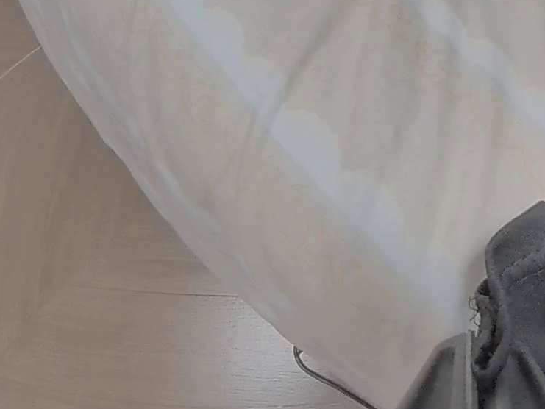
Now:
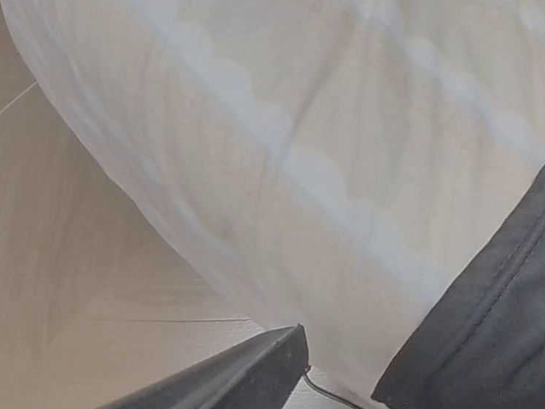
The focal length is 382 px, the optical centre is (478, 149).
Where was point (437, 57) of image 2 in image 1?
[455, 21]
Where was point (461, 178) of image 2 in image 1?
[474, 156]
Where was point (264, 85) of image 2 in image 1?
[257, 38]
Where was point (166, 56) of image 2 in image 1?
[155, 3]
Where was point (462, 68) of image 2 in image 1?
[482, 34]
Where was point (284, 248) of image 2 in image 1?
[266, 223]
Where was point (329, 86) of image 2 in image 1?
[331, 43]
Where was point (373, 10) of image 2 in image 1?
out of view
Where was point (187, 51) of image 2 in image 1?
out of view
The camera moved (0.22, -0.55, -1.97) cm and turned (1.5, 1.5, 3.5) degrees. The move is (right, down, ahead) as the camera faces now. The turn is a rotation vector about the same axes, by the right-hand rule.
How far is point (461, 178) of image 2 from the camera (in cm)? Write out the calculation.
In image 1: (474, 156)
Lens distortion: small
With the camera's turn undone = (474, 156) rotated by (-1.5, -1.5, -3.5) degrees = (465, 167)
Shift in y = 167 − 178 = -11 px
Pixels from centre = 167 − 149 = 18 px
Depth = (focal length × move down − pixels from centre × move ahead) / shift = (382 × (-0.55) − 18 × (-1.97)) / (-11) = (-210.1 − (-35.46)) / (-11) = -174.64 / (-11) = 15.9 cm
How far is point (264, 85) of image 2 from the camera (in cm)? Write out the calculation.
In image 1: (257, 38)
Lens distortion: too large to triangulate
Depth ≈ 13.9 cm
